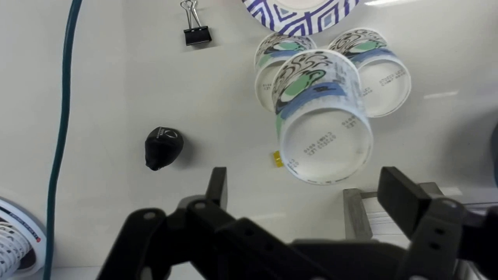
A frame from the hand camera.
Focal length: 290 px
From the gripper camera's point of view, where exactly is the paper coffee cup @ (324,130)? Please answer with x, y, z in inches using the axes x right, y down, z forward.
(1.9, -0.3, 7.4)

